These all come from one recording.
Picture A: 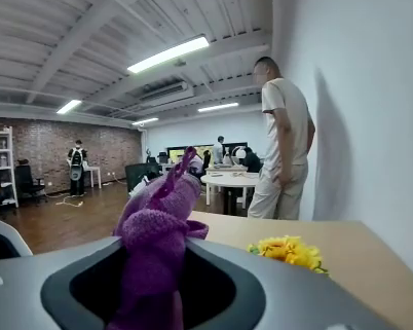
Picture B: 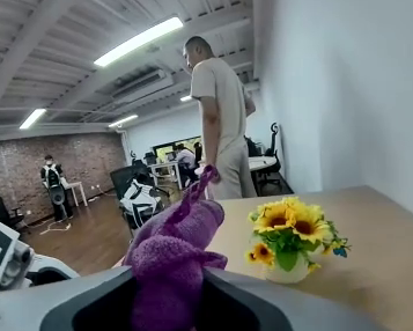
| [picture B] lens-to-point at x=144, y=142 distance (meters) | 4.7 |
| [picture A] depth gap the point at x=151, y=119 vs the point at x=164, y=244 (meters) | 4.5 |
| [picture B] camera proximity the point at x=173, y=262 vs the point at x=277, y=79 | point at x=173, y=262 |
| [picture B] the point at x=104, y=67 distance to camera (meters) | 2.5 |
